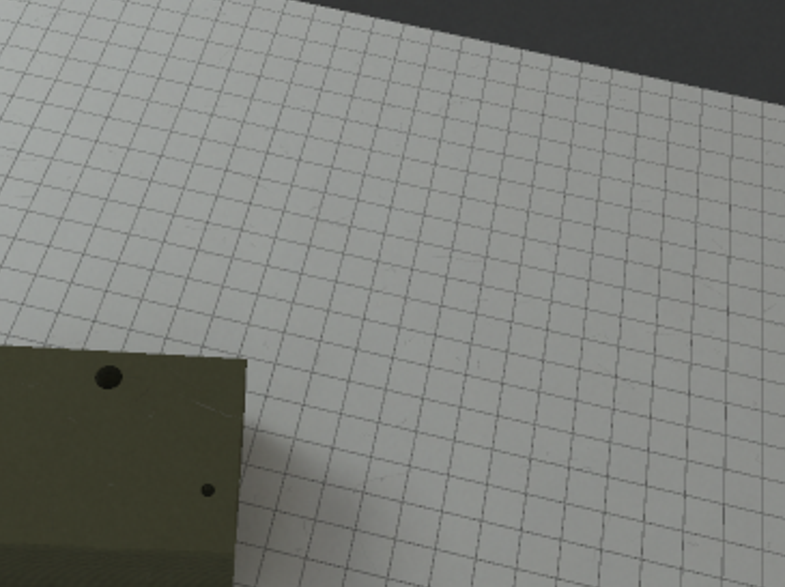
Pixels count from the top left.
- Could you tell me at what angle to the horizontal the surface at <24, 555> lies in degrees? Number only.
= 89
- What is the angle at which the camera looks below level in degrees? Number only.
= 56
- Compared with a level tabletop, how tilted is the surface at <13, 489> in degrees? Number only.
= 0
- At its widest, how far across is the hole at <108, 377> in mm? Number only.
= 9
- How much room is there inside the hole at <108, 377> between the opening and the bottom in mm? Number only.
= 13
